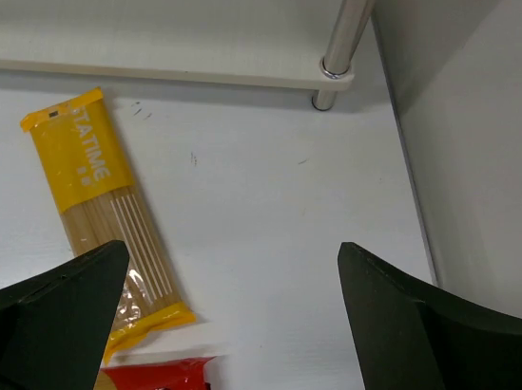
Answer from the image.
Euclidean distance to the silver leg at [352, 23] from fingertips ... 0.243 meters
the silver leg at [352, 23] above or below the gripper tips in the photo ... above
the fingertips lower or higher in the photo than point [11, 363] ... higher
